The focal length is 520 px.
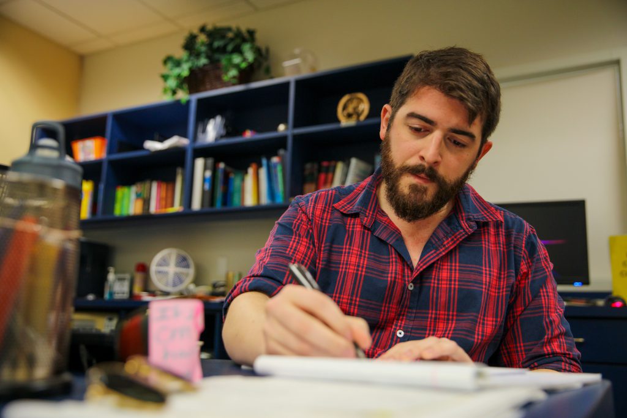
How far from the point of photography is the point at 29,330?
0.44 m

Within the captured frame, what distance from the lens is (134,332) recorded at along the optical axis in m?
0.52

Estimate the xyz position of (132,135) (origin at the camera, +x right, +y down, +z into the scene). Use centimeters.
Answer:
(-131, -53, 379)

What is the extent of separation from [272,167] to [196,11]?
136 cm

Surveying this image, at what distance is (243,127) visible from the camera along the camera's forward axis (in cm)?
349

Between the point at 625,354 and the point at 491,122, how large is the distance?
4.11 ft

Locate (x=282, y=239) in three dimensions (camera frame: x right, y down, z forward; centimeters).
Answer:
(-7, 7, 113)

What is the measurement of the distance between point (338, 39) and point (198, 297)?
181cm

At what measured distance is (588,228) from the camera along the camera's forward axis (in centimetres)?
253

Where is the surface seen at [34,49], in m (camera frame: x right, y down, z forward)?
(-2.13, -1.22, 3.99)

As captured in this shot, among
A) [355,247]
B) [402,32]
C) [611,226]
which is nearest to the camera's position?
[355,247]

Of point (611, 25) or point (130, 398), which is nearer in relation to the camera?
point (130, 398)

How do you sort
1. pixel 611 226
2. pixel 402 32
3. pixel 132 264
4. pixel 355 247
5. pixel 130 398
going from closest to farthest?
1. pixel 130 398
2. pixel 355 247
3. pixel 611 226
4. pixel 402 32
5. pixel 132 264

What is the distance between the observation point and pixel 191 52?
11.0 ft

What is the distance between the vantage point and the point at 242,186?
314 cm

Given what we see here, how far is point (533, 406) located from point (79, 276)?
339 centimetres

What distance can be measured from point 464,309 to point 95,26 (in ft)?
12.2

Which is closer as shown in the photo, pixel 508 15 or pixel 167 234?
pixel 508 15

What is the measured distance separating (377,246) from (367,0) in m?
2.52

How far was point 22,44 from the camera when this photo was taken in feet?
12.8

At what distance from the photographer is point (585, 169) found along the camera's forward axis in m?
2.58

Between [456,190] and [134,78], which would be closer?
[456,190]

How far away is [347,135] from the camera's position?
296 centimetres
